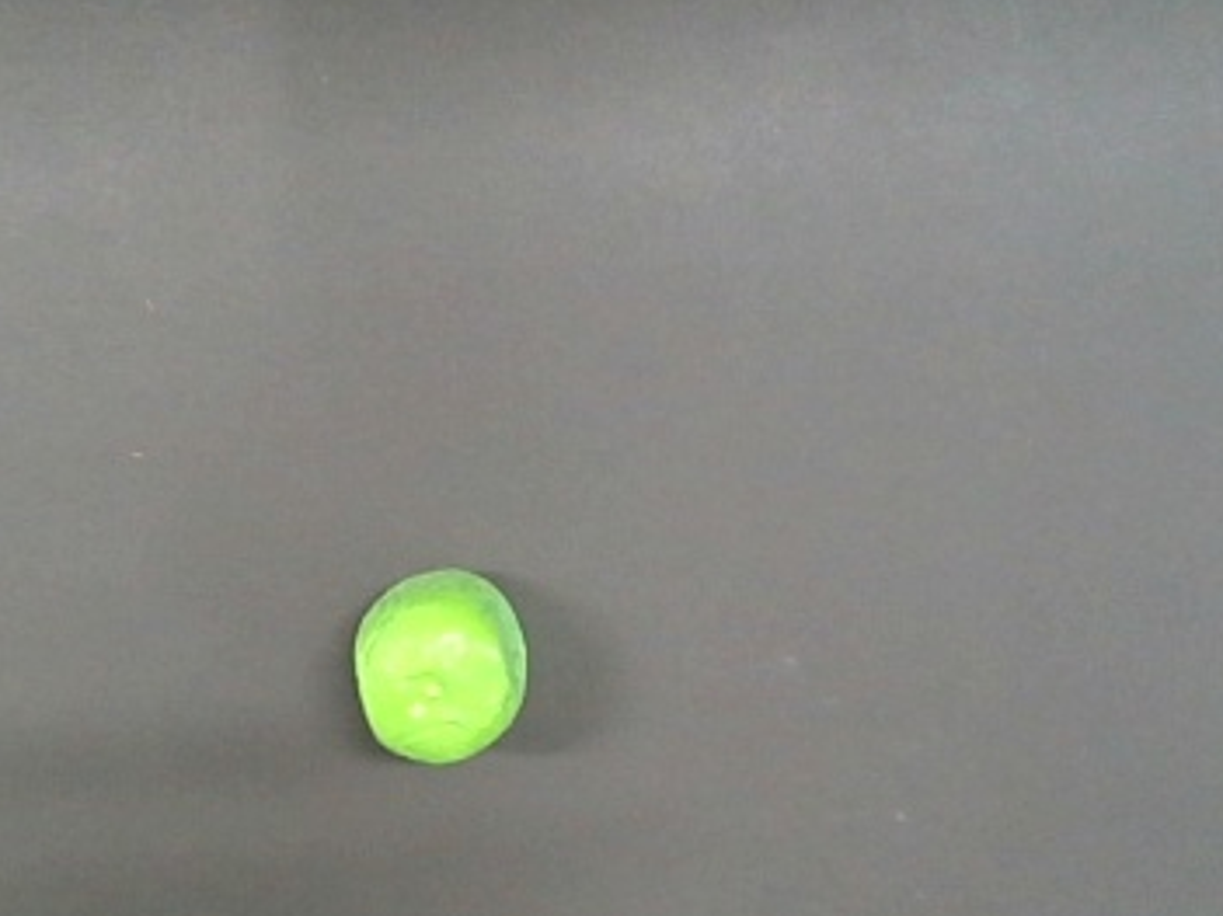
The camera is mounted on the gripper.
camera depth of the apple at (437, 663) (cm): 51.7
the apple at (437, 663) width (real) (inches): 2.7
